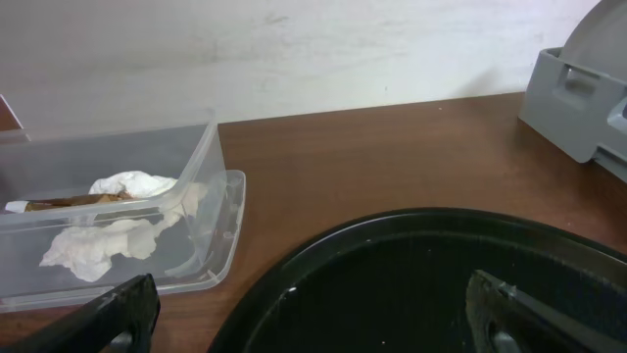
The additional distance from the camera to the spot at pixel (347, 100), beyond the spot at pixel (130, 168), is 19.5 cm.
The depth of the spot at pixel (305, 26) exceeds that of the spot at pixel (344, 332) by 28.5 cm.
The z-distance from the camera to the spot at pixel (470, 39) is 54.9 cm.
In this photo, of the spot at pixel (271, 100) and the spot at pixel (343, 154), the one closer to the camera is the spot at pixel (343, 154).
The distance separating the spot at pixel (347, 100) and the spot at pixel (130, 168) is roughly 38.1 cm.
The segment joining the spot at pixel (344, 332) and the spot at pixel (305, 26) has a length of 47.0 cm.
The distance of the spot at pixel (470, 39) from the spot at pixel (271, 100) is about 36.8 cm.
